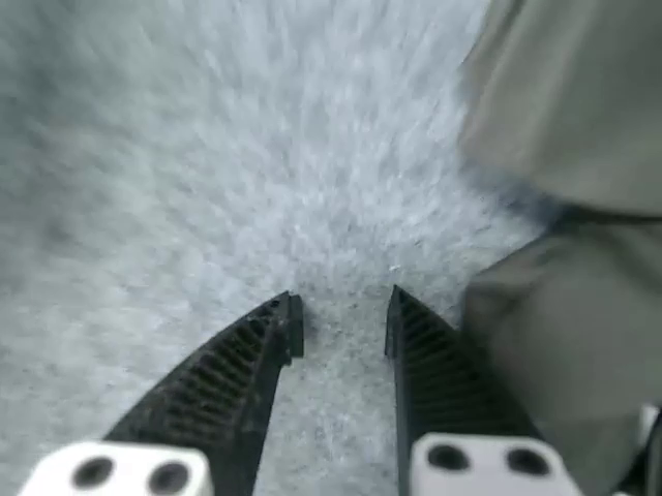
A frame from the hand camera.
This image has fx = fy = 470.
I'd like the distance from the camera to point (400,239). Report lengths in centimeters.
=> 12.0 centimeters.
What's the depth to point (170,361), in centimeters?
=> 12.7 centimeters.
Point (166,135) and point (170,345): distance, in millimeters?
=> 55 millimeters.
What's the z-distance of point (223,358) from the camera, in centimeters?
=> 10.3 centimeters.
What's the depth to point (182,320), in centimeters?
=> 12.5 centimeters.
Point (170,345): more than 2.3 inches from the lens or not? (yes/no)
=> Yes.
